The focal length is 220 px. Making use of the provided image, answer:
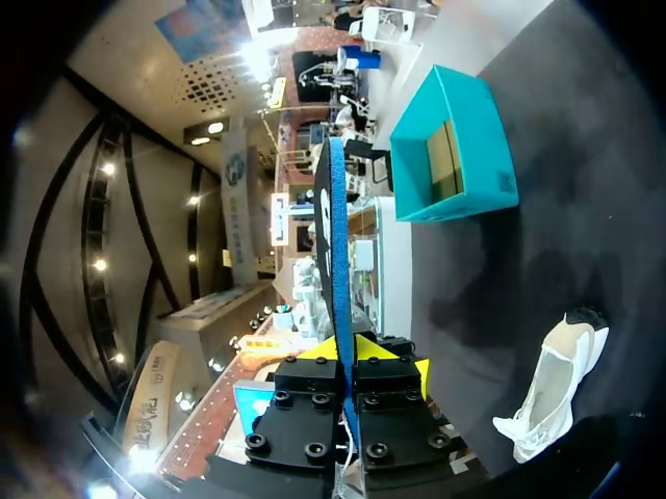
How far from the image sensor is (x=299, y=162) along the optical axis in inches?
237.74

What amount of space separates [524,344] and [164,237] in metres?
6.403

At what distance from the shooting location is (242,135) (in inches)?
204.06

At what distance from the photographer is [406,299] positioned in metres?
1.411

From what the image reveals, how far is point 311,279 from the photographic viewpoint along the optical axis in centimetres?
184.6

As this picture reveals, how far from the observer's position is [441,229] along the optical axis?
64.0 centimetres

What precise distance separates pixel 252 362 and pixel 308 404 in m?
5.163

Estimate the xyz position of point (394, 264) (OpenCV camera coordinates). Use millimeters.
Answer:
(299, 57, 1379)

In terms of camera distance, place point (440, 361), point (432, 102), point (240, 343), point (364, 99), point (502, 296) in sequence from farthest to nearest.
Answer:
point (240, 343) > point (364, 99) > point (440, 361) > point (432, 102) > point (502, 296)

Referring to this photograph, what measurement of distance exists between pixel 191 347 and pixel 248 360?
1.362m

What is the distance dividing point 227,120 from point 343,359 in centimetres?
709.9

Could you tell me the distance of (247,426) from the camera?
116.5 centimetres

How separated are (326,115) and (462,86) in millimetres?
6490

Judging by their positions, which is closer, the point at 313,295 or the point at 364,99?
the point at 313,295

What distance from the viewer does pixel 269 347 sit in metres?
4.831

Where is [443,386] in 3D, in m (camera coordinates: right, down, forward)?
(0.320, 0.437, 0.588)

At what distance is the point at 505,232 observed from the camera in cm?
36.3

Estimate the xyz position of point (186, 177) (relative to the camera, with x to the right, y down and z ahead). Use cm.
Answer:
(-470.1, -228.8, 481.4)

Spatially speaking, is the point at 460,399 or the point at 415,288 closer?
the point at 460,399

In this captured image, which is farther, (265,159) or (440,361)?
(265,159)

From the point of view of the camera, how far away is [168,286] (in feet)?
13.881

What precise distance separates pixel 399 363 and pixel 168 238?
249.64 inches

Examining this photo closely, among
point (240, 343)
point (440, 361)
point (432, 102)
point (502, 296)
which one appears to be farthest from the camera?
point (240, 343)
